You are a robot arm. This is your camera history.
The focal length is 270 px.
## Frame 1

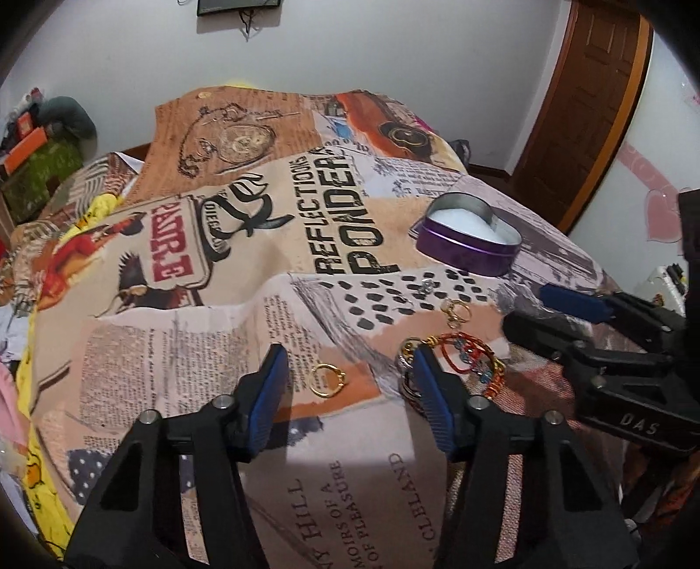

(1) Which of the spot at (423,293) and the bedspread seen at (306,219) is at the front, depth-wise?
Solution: spot at (423,293)
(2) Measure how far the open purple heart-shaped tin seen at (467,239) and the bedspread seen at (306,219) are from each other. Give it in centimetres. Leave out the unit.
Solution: 14.4
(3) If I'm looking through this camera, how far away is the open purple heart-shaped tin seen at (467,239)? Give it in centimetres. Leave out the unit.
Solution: 20.8
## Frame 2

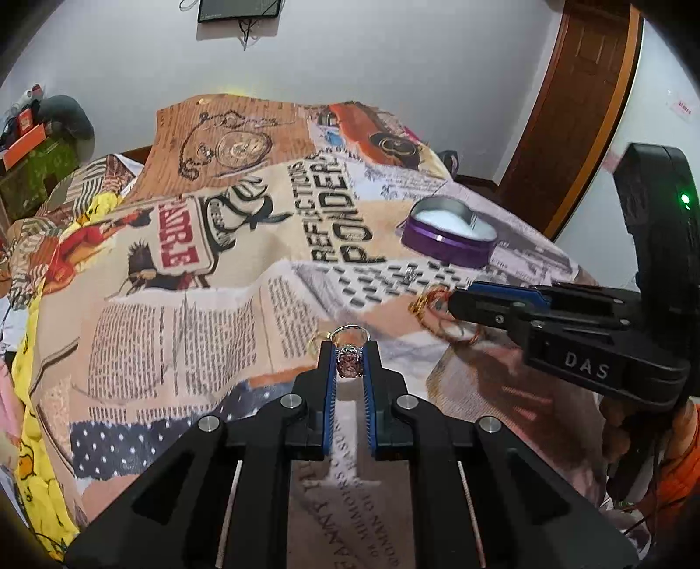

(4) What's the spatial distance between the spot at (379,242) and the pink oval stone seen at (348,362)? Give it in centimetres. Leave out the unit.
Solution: 16.8
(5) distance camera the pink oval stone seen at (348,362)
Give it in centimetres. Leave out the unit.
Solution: 12.3
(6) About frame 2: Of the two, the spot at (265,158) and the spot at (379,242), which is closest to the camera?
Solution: spot at (379,242)
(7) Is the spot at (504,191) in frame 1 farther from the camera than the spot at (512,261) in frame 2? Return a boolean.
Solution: true
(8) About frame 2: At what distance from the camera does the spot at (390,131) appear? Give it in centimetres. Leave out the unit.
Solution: 71.5
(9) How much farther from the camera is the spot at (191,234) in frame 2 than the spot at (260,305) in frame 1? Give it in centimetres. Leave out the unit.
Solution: 7.4
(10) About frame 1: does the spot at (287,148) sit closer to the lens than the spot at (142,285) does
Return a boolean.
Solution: false
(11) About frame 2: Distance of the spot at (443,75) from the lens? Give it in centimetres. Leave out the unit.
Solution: 123.2
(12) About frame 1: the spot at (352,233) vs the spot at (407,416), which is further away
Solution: spot at (352,233)
